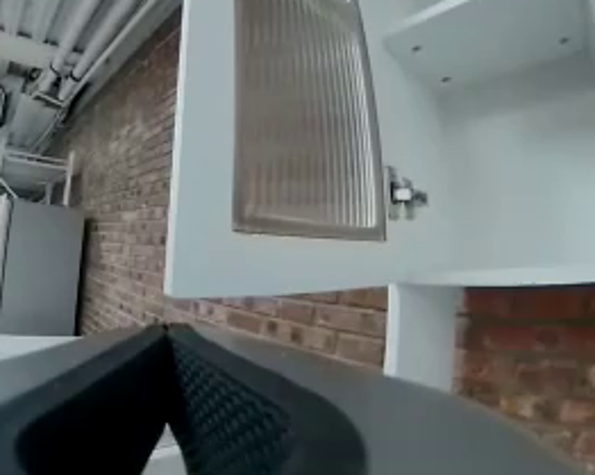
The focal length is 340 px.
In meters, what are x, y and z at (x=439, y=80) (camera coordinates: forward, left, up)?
(0.540, -0.244, 0.239)

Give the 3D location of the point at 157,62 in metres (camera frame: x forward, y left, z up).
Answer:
(1.517, 0.685, 0.903)

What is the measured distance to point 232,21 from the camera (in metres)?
0.246

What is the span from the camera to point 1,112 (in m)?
2.457

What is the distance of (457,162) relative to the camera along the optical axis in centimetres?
58.1

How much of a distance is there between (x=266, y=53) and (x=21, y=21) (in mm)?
2750

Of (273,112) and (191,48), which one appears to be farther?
(273,112)

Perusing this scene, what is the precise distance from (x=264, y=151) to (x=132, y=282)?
4.759 feet

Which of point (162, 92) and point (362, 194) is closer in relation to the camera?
point (362, 194)

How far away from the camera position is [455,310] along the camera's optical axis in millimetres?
607

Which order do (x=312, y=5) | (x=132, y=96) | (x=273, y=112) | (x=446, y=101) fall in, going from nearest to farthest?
(x=273, y=112), (x=312, y=5), (x=446, y=101), (x=132, y=96)

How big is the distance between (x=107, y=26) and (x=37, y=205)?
1.171m

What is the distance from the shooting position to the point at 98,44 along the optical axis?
1549 mm

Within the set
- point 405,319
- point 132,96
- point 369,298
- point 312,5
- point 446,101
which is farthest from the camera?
point 132,96

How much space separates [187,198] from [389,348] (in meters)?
0.327

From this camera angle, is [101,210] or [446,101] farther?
[101,210]

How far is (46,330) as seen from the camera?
1726mm

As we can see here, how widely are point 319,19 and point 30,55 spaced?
2.860 m

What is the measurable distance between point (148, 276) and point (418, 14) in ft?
4.474

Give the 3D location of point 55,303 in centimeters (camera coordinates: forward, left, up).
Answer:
(176.6, 141.7, -47.5)

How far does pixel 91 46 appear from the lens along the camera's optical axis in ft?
5.089

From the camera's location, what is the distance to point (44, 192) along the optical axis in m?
2.731

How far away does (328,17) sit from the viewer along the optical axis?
1.155 ft
